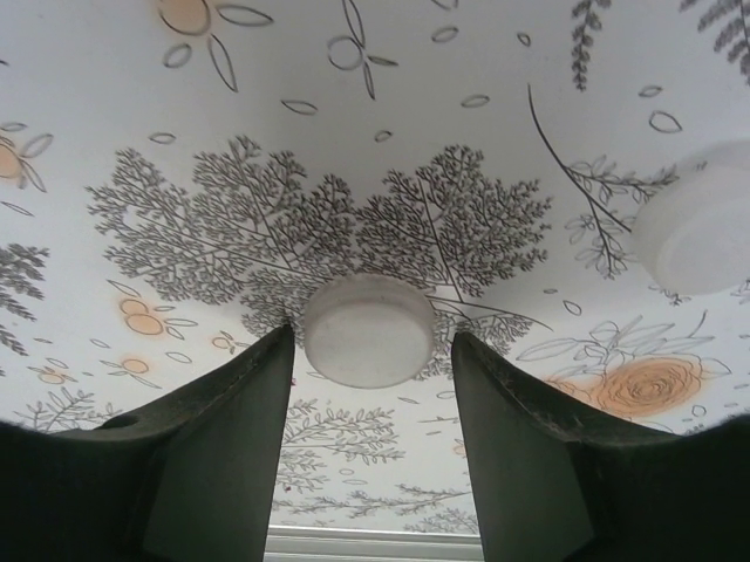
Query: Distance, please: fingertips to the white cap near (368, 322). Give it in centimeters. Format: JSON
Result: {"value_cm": 1.8}
